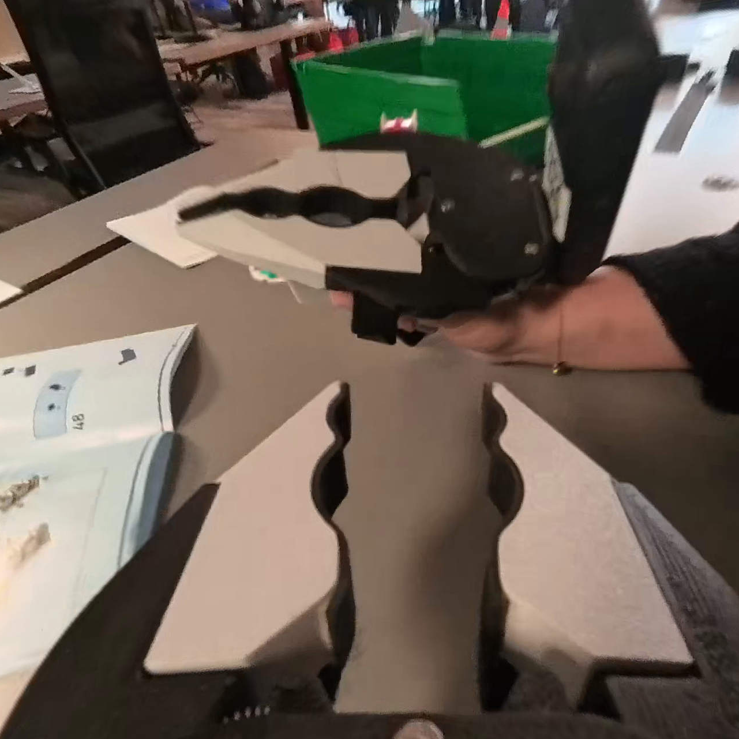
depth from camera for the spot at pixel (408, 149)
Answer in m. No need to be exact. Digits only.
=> 0.23
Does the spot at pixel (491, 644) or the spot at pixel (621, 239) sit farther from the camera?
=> spot at pixel (621, 239)
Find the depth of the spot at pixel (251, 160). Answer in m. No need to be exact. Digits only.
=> 0.71
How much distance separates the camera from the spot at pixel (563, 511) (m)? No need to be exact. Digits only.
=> 0.08
